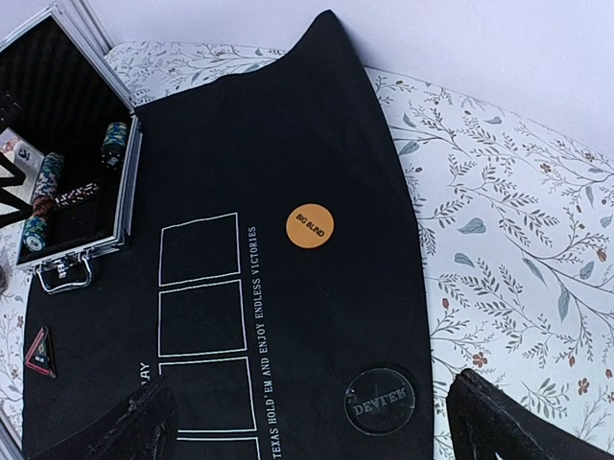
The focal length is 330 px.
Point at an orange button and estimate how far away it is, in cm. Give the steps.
Position in the image: (310, 224)
Endpoints: (286, 226), (333, 226)
Span in pixels = 333 - 286 = 47 px
True span ≈ 4.8 cm
Depth = focal length · true span / span in pixels = 330 · 4.8 / 47 = 33.7 cm
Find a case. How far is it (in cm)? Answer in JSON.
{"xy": [69, 93], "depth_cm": 34.9}
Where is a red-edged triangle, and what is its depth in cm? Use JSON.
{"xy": [39, 358], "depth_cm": 29.7}
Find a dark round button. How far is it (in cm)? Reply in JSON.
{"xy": [380, 398], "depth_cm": 24.8}
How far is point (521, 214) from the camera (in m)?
0.305
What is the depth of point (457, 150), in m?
0.350
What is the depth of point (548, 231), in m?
0.292
